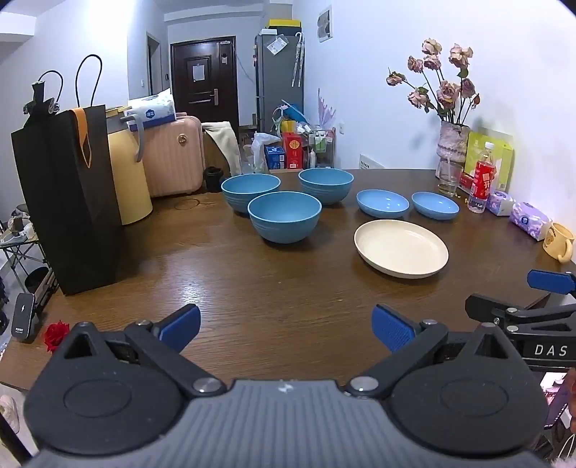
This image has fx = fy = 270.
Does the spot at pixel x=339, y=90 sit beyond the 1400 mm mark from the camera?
yes
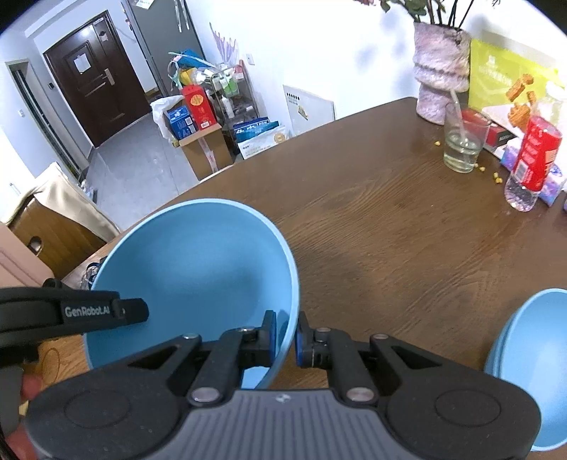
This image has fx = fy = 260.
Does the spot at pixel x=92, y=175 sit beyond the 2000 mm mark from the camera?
yes
